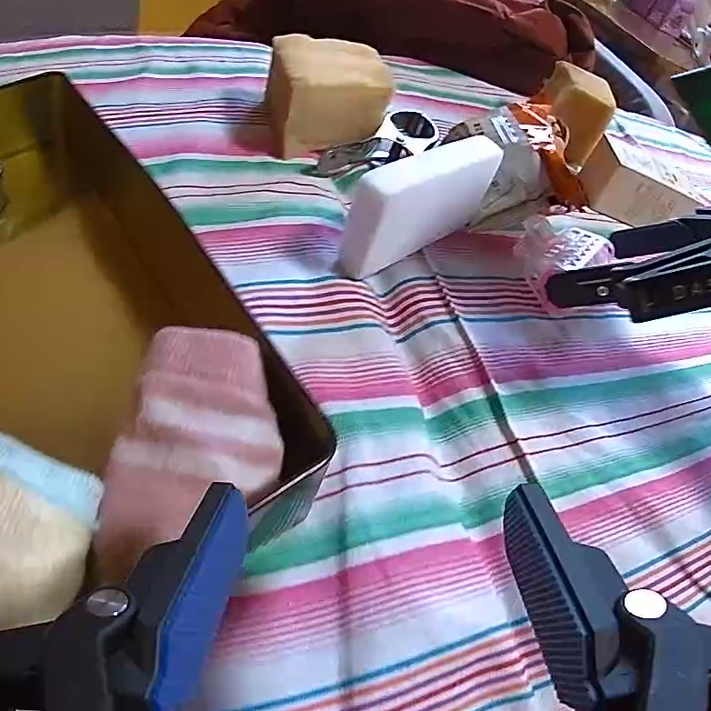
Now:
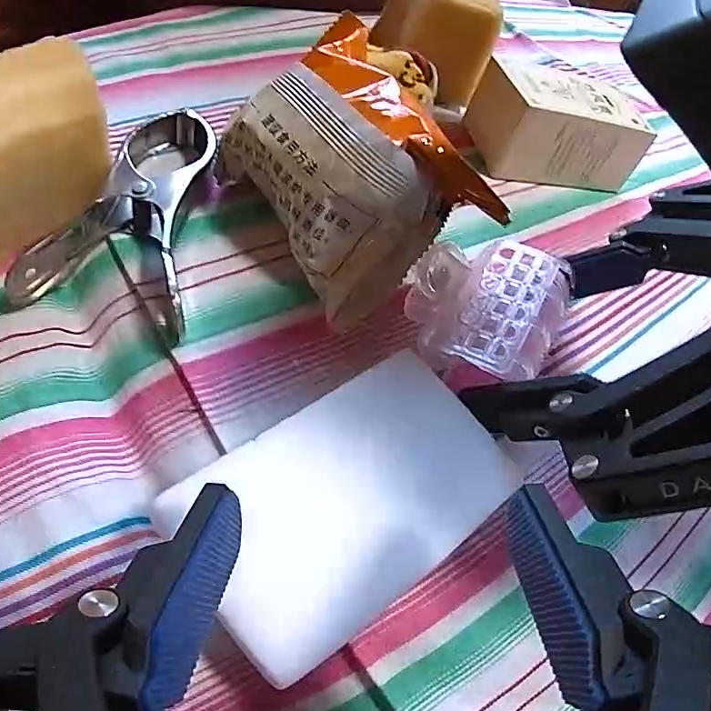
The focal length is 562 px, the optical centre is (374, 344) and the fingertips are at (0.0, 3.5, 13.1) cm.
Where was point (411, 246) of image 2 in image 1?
[528, 207]
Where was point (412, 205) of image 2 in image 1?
[534, 187]
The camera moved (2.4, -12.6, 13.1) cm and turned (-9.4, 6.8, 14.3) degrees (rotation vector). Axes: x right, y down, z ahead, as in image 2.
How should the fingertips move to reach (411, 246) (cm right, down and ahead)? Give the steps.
In image 1: (528, 207)
Lens distortion: too large to triangulate
Depth ≈ 19.1 cm
Right of the camera = (x - centre x) * depth / focal length = (411 - 374) * 19.1 / 562 = 1.3 cm
Down from the camera = (y - centre y) * depth / focal length = (246 - 344) * 19.1 / 562 = -3.3 cm
Offset = (right, down, depth) - fingertips = (1.3, -3.3, 19.1) - (0.0, 3.5, 13.1) = (1.3, -6.8, 6.0) cm
Between the fingers? no
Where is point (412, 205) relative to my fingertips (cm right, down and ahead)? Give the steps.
In image 1: (534, 187)
Lens distortion: too large to triangulate
Depth ≈ 18.3 cm
Right of the camera = (x - centre x) * depth / focal length = (412 - 374) * 18.3 / 562 = 1.2 cm
Down from the camera = (y - centre y) * depth / focal length = (205 - 344) * 18.3 / 562 = -4.5 cm
Offset = (right, down, depth) - fingertips = (1.2, -4.5, 18.3) - (0.0, 3.5, 13.1) = (1.2, -8.0, 5.2) cm
Between the fingers? no
